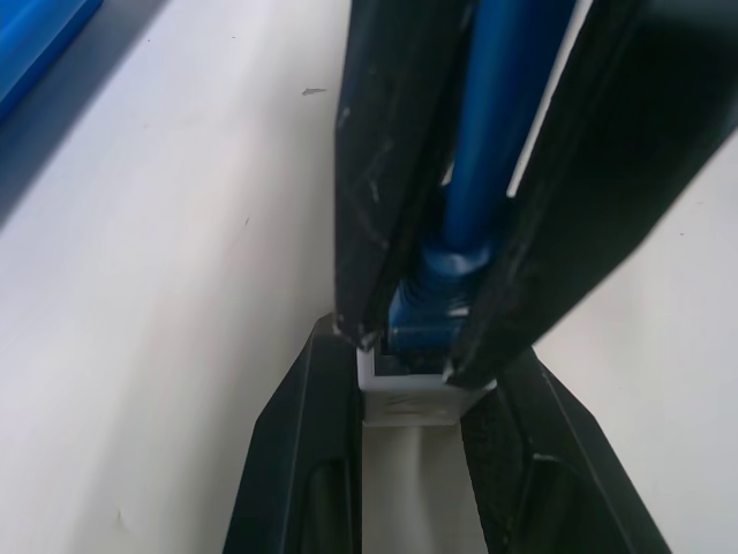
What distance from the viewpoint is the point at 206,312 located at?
10.9 cm

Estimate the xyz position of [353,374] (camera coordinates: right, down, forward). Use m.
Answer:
(-0.002, 0.014, 0.069)

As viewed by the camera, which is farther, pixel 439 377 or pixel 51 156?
pixel 51 156

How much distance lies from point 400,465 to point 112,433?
6.2cm

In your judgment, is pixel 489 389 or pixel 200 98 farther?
pixel 200 98

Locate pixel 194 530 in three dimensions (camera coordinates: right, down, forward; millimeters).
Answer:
(-35, 50, 90)

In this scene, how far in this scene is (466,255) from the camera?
53 millimetres

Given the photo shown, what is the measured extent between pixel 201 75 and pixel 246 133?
0.029 meters

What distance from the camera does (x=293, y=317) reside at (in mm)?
108

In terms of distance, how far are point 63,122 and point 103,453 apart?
98 mm

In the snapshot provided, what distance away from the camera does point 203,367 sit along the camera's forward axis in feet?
0.338

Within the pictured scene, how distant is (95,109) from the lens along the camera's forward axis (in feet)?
0.447

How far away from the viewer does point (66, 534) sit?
89mm

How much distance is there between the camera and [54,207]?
0.402ft

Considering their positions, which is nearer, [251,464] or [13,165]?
[251,464]

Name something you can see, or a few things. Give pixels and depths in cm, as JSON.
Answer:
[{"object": "white coupler", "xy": [405, 398], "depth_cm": 7.1}]

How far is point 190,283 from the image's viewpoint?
0.112 metres

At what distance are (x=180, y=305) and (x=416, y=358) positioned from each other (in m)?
0.068
